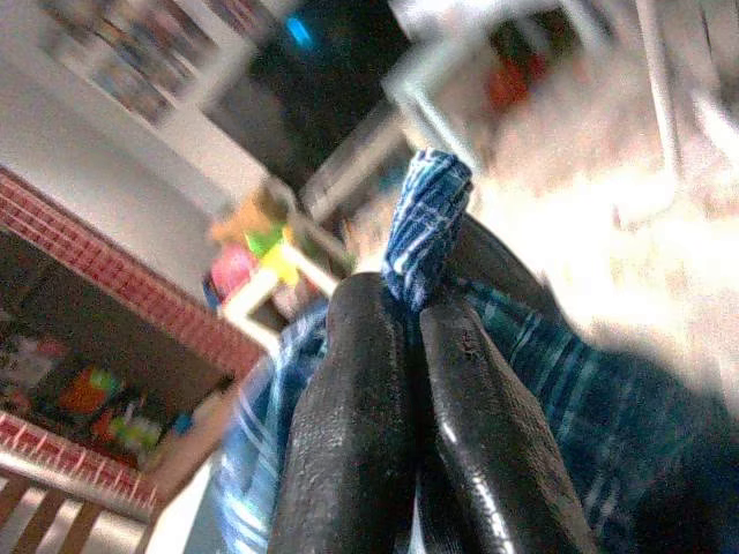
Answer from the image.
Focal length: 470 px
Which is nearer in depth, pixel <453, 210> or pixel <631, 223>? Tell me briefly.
Looks like pixel <453, 210>.

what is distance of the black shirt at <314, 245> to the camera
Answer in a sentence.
The camera can't see the black shirt from here.

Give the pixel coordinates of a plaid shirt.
<428, 218>

